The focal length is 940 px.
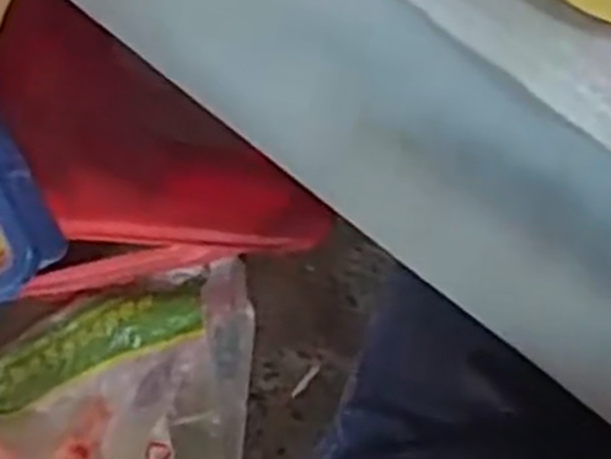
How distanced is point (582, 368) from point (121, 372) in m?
0.687

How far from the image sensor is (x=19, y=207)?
52.8 centimetres

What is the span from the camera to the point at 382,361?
1.751ft

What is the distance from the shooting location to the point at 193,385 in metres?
0.920

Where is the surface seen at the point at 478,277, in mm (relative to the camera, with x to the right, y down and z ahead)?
(70, 19, 376)

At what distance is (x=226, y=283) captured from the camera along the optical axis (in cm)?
92.9

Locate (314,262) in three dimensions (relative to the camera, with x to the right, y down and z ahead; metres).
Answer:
(0.011, 0.034, 1.020)

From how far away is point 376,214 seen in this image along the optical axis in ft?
1.262

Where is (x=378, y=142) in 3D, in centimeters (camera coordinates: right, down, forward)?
(3.0, -3.6, 38.2)

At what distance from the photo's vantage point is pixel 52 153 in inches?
24.72

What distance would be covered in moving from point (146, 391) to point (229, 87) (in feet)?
1.997

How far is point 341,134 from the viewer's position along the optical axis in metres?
0.384

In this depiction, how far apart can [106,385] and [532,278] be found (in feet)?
2.299

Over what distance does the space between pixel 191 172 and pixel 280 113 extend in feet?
1.194

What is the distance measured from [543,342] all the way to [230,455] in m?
0.599

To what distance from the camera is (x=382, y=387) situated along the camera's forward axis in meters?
0.529

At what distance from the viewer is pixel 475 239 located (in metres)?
0.375
